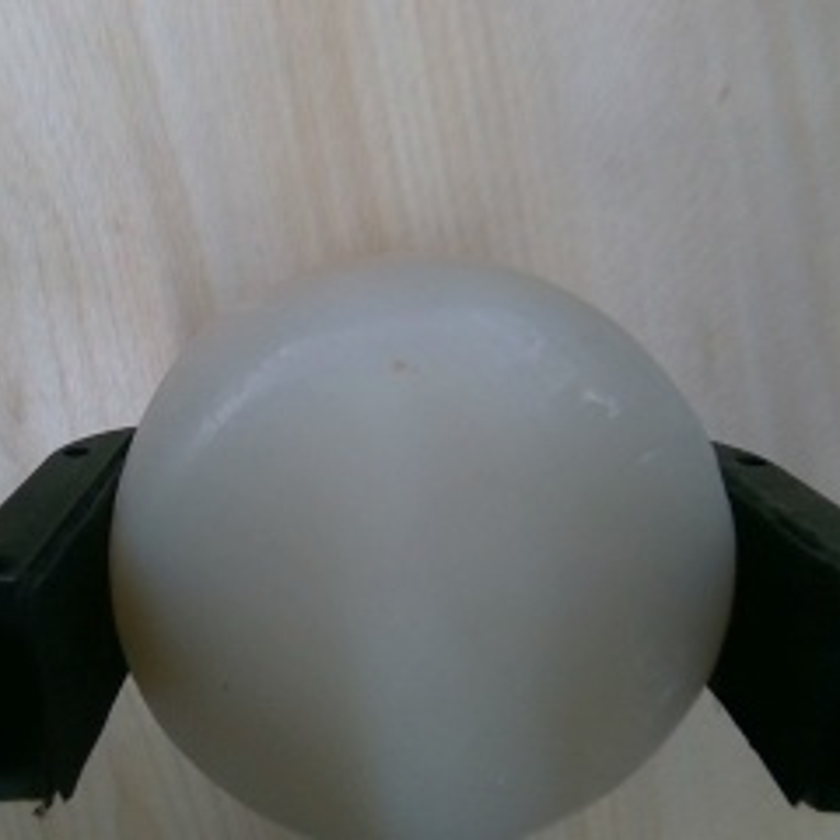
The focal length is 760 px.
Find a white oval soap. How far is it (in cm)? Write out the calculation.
Location: (421, 561)
Edge pixels: (113, 549), (733, 549)
Span in pixels = 733 - 113 = 620 px
True span ≈ 6.2 cm
Distance = focal length × true span / span in pixels = 760 × 6.2 / 620 = 7.6 cm
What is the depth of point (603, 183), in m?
0.12
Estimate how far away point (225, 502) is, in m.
0.07
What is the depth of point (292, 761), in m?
0.07
